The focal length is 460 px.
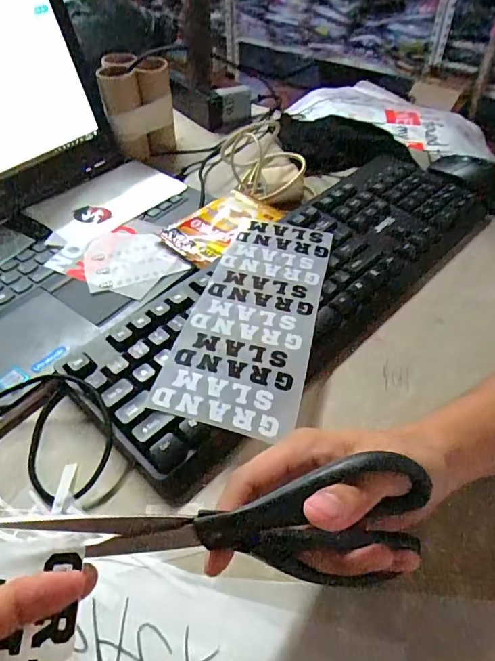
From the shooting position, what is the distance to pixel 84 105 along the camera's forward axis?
1.729ft

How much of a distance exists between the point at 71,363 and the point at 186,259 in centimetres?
15.3

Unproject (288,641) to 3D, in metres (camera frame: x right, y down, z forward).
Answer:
(0.021, 0.163, 0.243)

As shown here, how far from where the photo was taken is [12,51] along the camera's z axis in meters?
0.488

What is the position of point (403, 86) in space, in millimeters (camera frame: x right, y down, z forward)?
(772, -1207, 2294)

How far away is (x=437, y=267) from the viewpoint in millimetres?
443

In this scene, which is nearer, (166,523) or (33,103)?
(166,523)

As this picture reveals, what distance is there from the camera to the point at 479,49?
2113 mm

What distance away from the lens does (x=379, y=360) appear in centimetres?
37.4

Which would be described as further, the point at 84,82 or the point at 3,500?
the point at 84,82

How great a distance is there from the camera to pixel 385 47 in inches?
89.45

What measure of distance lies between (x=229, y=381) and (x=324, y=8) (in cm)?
238.1

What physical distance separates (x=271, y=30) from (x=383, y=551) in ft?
8.712

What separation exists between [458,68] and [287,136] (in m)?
2.086

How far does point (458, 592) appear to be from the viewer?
0.258 metres

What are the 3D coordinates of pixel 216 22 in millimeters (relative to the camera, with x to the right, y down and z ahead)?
(-156, -1528, 2304)

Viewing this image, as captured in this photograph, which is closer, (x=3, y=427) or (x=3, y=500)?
(x=3, y=500)

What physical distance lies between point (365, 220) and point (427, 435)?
0.272 metres

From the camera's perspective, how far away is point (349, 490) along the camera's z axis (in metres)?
0.195

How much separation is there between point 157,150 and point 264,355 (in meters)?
0.372

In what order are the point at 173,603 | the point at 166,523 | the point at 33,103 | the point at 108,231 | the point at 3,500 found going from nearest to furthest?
1. the point at 166,523
2. the point at 173,603
3. the point at 3,500
4. the point at 108,231
5. the point at 33,103

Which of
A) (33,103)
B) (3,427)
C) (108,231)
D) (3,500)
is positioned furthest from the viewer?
(33,103)

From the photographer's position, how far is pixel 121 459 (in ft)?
0.998
